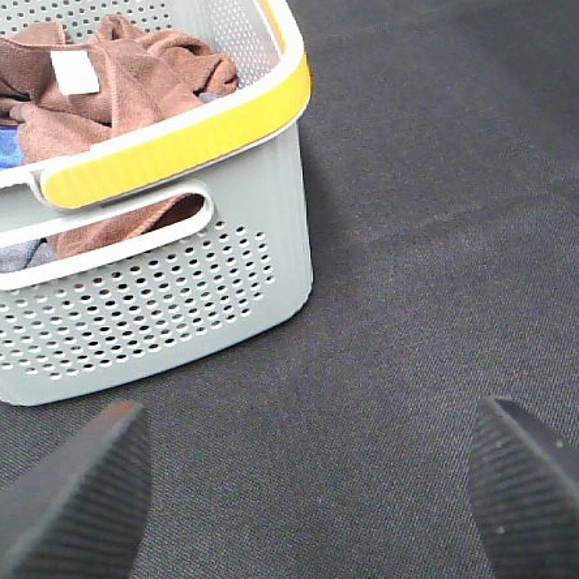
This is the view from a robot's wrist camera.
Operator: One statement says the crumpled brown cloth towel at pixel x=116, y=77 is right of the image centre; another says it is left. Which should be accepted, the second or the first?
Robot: the second
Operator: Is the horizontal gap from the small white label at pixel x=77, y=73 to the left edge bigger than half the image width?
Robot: no
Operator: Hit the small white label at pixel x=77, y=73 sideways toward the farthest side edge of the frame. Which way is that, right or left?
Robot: right
